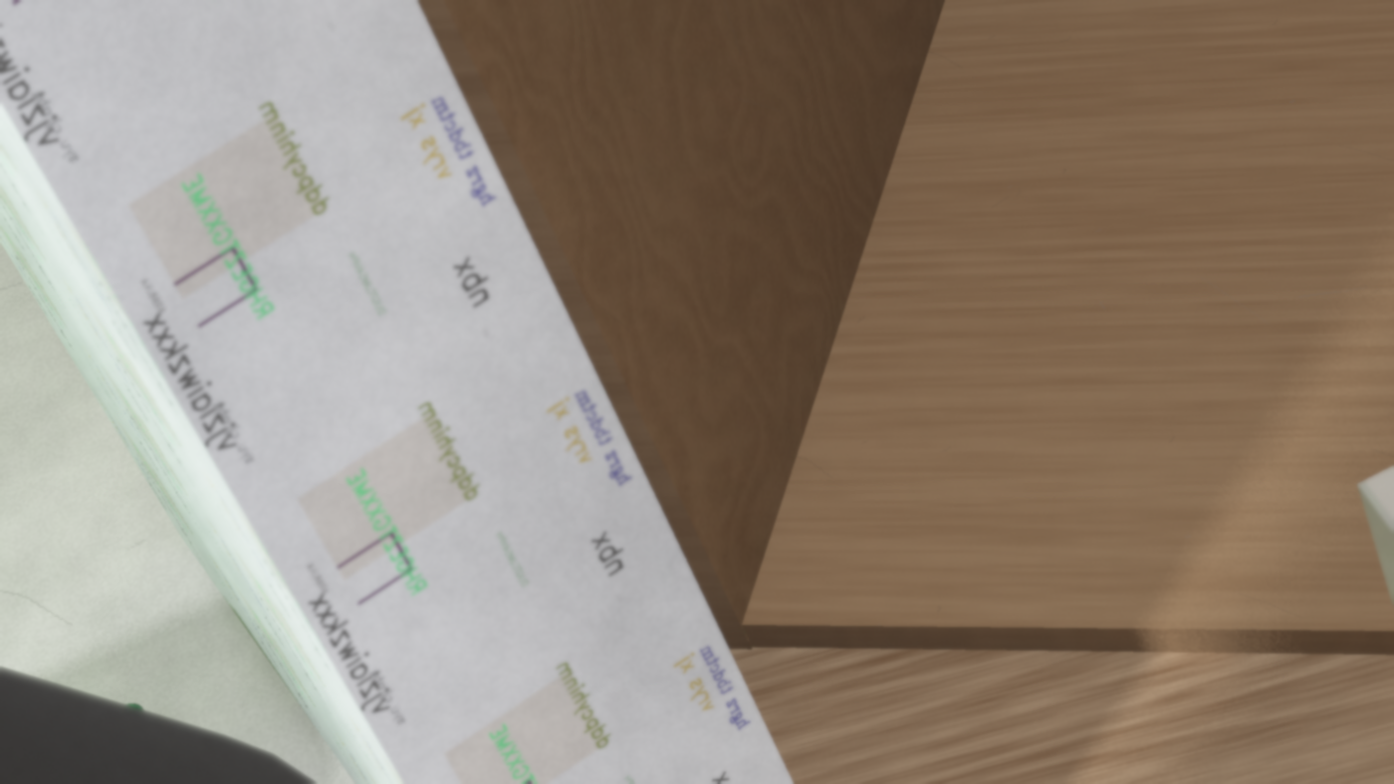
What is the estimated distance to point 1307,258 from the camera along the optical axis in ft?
2.50

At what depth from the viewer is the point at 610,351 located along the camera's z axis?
689 mm

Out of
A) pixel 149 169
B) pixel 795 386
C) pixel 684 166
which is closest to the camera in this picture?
pixel 149 169

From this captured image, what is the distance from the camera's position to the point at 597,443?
568 millimetres

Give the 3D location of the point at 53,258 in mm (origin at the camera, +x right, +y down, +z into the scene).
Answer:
(-99, -21, 604)

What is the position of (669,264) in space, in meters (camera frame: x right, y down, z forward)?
(-0.005, -0.023, 0.713)

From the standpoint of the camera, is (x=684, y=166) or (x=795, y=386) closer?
(x=684, y=166)

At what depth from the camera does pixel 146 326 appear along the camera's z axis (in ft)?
1.70

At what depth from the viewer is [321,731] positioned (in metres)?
0.75

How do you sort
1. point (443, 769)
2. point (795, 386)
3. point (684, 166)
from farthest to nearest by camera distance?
point (795, 386), point (684, 166), point (443, 769)

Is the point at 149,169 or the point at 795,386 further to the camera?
the point at 795,386

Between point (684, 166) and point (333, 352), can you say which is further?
point (684, 166)

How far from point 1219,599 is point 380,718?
0.19 metres

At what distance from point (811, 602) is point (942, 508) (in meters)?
0.03

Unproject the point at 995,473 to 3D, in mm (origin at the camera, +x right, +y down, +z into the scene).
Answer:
(57, 15, 747)

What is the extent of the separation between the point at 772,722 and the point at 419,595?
0.18 meters

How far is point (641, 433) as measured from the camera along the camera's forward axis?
70.4 centimetres

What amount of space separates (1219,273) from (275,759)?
0.37m

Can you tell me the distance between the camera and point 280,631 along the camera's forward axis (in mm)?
656

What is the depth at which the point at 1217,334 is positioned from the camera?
0.75 m

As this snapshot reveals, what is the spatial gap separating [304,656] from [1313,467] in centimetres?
20.1

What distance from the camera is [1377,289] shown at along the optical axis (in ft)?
2.46

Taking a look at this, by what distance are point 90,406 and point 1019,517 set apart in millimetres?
227
